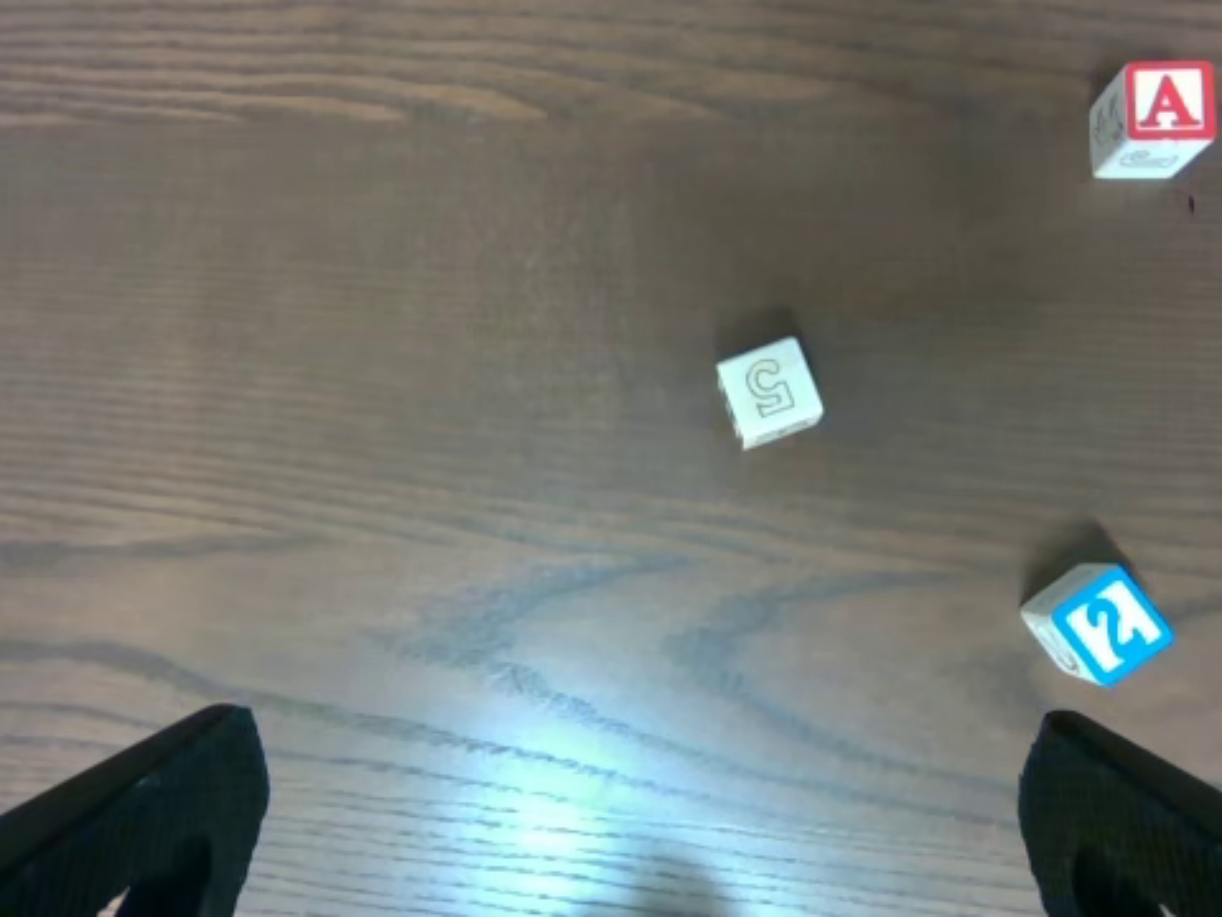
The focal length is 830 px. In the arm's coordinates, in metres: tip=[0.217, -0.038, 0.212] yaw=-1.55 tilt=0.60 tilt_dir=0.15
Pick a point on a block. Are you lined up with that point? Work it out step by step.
Block: pixel (1151, 118)
Where the gripper would land if it went straight down: (684, 625)
Offset right in the image ~ 0.166 m
Offset up in the image ~ 0.179 m
Image right, in the arm's axes = (cos(yaw), sin(yaw)) = (cos(-1.55), sin(-1.55)) = (0.021, -1.000)
Image up, in the arm's axes = (-sin(yaw), cos(yaw)) = (1.000, 0.021)
Move = offset right * image right + offset up * image up = 0.166 * (0.021, -1.000) + 0.179 * (1.000, 0.021) = (0.182, -0.162) m
Goal = tip + move = (0.217, -0.038) + (0.182, -0.162) = (0.399, -0.200) m
Length of the move = sqrt(0.182**2 + (-0.162)**2) = 0.244 m
Lined up (within 0.02 m)? 0.244 >= 0.02, so no
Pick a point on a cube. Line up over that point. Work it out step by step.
Cube: pixel (767, 385)
Where the gripper would land if it went straight down: (684, 625)
Offset right in the image ~ 0.030 m
Offset up in the image ~ 0.085 m
Image right, in the arm's axes = (cos(yaw), sin(yaw)) = (cos(-1.55), sin(-1.55)) = (0.021, -1.000)
Image up, in the arm's axes = (-sin(yaw), cos(yaw)) = (1.000, 0.021)
Move = offset right * image right + offset up * image up = 0.030 * (0.021, -1.000) + 0.085 * (1.000, 0.021) = (0.086, -0.028) m
Goal = tip + move = (0.217, -0.038) + (0.086, -0.028) = (0.303, -0.066) m
Length of the move = sqrt(0.086**2 + (-0.028)**2) = 0.090 m
Lined up to begin with (within 0.02 m)? 0.090 >= 0.02, so no
